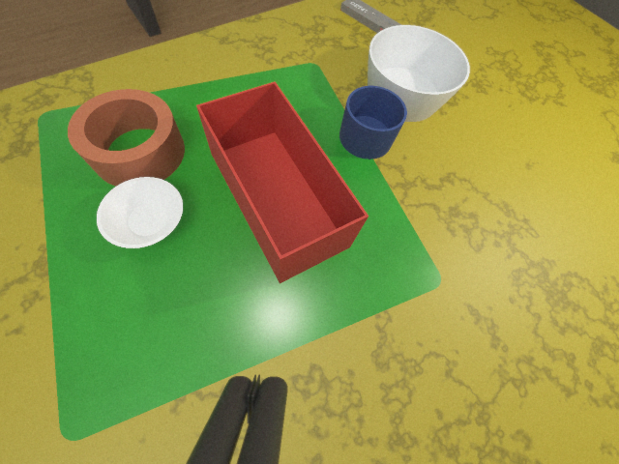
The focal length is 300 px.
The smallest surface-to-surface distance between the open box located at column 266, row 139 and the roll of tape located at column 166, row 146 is 3 centimeters.
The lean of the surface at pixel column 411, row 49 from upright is 14 deg.
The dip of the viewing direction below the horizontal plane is 65 deg.
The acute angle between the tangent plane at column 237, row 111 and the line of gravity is 0 deg.
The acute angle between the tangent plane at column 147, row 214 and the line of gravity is 90 deg.
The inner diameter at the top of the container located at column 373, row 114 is 7 centimeters.
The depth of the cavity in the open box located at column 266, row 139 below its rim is 8 centimeters.
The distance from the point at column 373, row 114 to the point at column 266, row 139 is 16 centimeters.
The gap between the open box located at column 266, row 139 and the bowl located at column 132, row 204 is 5 centimeters.
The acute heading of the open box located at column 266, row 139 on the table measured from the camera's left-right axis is 61 deg.
